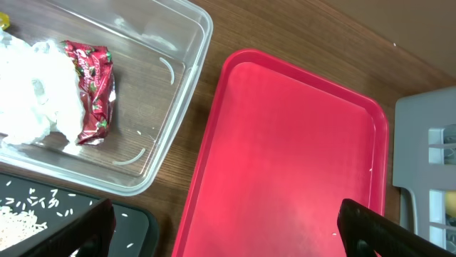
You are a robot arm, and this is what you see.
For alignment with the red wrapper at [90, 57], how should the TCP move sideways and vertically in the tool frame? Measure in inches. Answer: 6.0 inches left / 1.3 inches up
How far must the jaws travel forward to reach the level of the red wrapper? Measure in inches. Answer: about 7.5 inches
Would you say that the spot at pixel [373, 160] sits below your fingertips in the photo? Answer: no
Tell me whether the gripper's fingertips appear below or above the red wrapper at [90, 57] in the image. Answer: below
